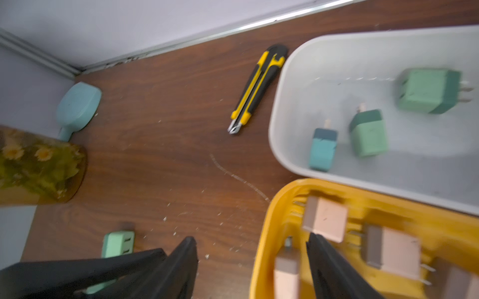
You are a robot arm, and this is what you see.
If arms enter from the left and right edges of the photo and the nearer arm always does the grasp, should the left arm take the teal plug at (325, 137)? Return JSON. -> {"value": "no"}
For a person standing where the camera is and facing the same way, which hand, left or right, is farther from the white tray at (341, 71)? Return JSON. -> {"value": "left"}
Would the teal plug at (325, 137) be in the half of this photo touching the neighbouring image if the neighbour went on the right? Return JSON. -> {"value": "yes"}
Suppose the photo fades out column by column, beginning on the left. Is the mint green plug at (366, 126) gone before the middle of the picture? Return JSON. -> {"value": "no"}
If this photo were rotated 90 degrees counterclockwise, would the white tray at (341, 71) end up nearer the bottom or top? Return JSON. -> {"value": "top"}
